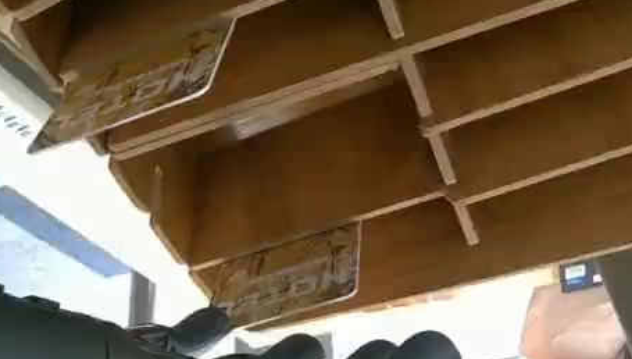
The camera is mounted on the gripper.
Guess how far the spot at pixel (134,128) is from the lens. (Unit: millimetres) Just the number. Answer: 191
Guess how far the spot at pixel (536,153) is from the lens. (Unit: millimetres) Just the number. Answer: 185
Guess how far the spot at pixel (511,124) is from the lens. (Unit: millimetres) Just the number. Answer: 193
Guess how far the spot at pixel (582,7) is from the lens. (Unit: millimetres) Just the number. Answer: 175
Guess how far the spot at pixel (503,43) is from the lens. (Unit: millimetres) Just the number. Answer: 181
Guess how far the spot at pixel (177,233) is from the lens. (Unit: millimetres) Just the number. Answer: 218
